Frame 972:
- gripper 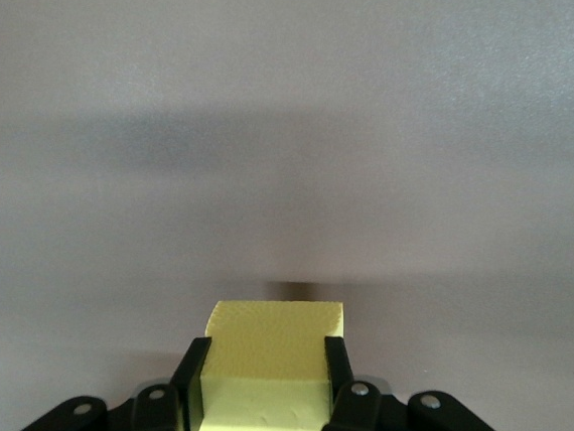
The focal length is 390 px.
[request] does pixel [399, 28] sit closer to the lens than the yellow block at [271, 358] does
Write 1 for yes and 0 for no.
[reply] 0
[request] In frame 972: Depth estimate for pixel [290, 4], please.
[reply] Approx. 17.7 cm.
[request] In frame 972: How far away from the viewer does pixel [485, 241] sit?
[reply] Approx. 19.0 cm.
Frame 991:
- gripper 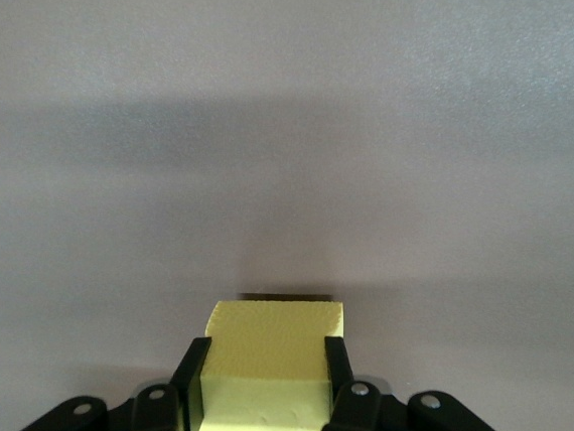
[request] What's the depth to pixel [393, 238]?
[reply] Approx. 17.9 cm.
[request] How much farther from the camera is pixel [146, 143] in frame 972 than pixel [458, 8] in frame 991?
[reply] 6.0 cm.
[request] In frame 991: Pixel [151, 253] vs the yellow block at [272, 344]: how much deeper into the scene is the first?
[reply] Approx. 4.5 cm.
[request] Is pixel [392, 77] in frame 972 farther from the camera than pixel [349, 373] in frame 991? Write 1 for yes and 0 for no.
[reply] 1
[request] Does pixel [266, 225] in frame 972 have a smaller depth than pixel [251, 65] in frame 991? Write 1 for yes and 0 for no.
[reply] 0
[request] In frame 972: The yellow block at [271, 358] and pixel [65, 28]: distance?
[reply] Approx. 19.1 cm.
